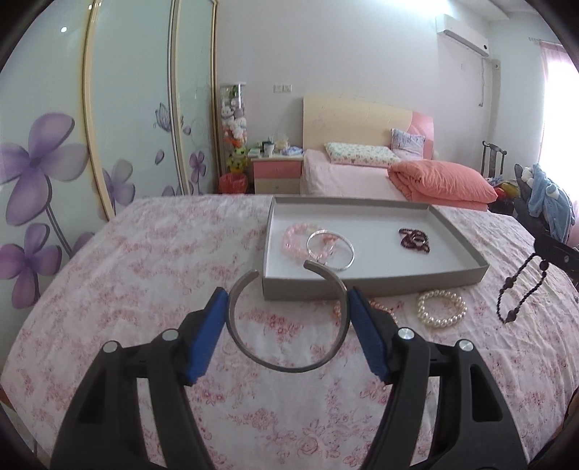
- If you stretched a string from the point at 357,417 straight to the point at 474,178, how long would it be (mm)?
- Roughly 1565 millimetres
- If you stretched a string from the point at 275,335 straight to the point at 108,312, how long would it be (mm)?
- Roughly 212 millimetres
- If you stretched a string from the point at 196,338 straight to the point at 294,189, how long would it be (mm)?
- Roughly 2021 millimetres
